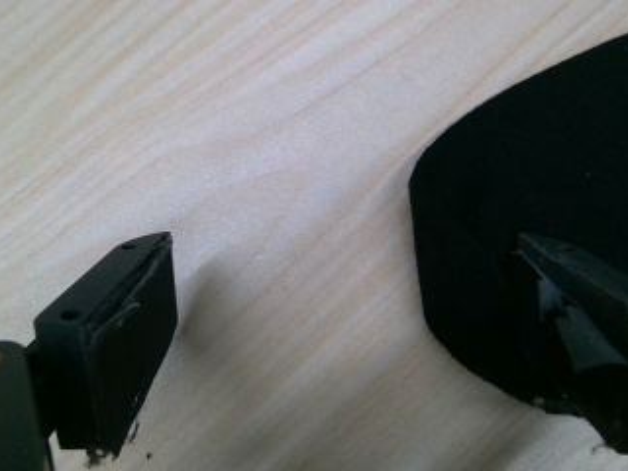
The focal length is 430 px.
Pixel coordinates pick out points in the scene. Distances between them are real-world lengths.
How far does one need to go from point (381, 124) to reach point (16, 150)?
104mm

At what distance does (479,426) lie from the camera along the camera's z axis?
0.101m

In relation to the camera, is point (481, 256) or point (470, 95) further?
point (470, 95)

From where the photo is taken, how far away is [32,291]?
111 millimetres

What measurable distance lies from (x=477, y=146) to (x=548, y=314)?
0.052 m

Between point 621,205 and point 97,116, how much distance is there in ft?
0.472

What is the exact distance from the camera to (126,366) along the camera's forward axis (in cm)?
7.1

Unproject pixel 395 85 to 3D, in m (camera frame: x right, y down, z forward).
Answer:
(0.023, -0.042, 0.120)

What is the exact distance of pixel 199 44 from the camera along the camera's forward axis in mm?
125

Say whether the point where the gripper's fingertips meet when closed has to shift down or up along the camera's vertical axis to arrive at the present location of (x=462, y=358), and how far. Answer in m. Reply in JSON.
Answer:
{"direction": "down", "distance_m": 0.021}

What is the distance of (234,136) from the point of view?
118 millimetres

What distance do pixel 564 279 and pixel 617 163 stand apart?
57 millimetres

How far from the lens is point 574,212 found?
0.097m

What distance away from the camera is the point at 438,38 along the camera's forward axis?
0.123m

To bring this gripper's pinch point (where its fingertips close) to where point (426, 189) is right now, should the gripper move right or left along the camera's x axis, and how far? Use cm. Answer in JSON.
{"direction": "right", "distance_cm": 2.1}

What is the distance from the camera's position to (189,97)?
121 mm

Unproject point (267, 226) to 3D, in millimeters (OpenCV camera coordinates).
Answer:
(-12, -2, 112)

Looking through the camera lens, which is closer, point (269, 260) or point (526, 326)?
point (526, 326)

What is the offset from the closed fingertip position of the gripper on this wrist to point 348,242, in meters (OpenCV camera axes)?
(0.002, -0.006, -0.003)

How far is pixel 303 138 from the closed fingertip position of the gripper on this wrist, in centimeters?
3.6

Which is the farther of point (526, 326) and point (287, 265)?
point (287, 265)

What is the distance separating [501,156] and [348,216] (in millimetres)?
43

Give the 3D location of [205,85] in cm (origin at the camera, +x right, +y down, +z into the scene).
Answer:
(-3.1, -4.3, 12.2)

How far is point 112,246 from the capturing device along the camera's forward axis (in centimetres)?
11.3

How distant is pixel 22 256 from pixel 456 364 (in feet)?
0.383
